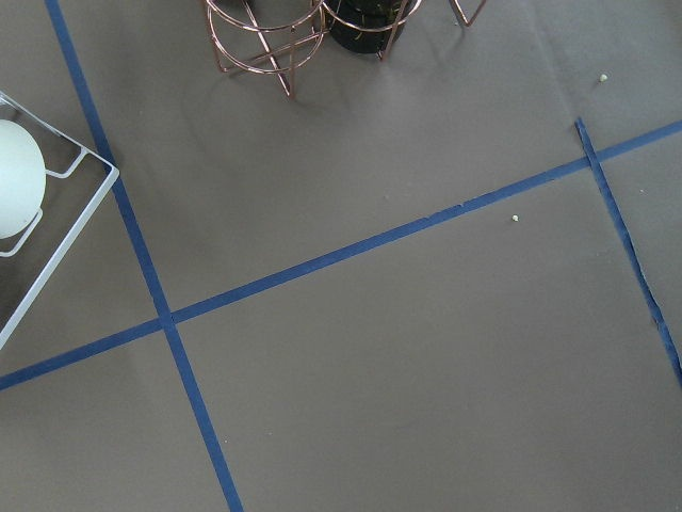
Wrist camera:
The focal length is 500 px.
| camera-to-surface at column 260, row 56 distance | 423 mm |
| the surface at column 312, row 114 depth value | 427 mm |
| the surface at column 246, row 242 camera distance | 412 mm |
